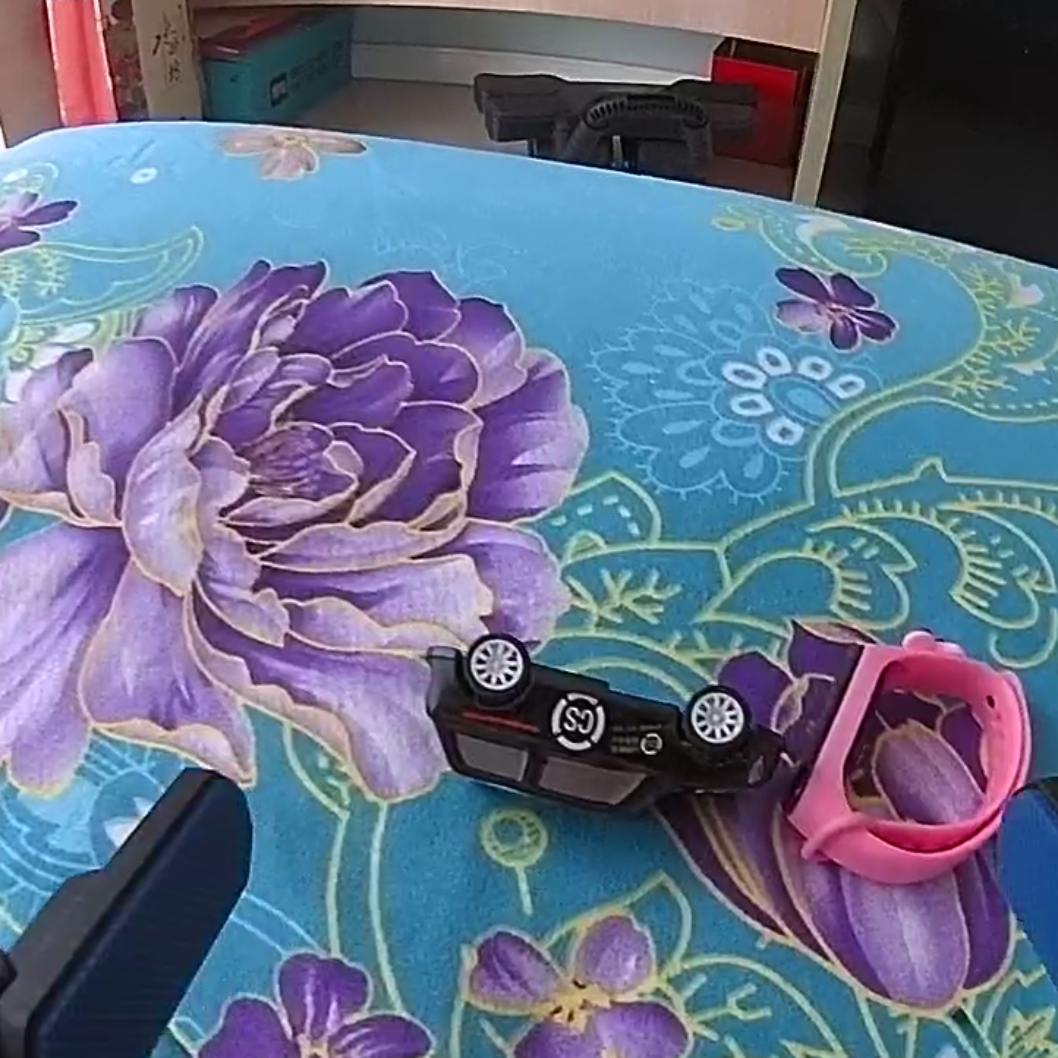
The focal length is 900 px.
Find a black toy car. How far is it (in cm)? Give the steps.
Pixel: (523, 726)
Edge pixels: (430, 694), (770, 772)
Apparent size = sqrt((770 - 430)**2 + (772 - 694)**2) = 349 px
Real size ~ 6.7 cm
Depth = focal length * real size / apparent size = 900 * 6.7 / 349 = 17.3 cm
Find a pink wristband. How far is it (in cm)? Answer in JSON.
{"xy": [874, 846], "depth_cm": 16.6}
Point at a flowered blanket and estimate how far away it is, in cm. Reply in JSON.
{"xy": [132, 468], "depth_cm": 23.6}
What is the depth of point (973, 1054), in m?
0.147
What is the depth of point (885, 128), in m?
1.119
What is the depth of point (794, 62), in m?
1.258
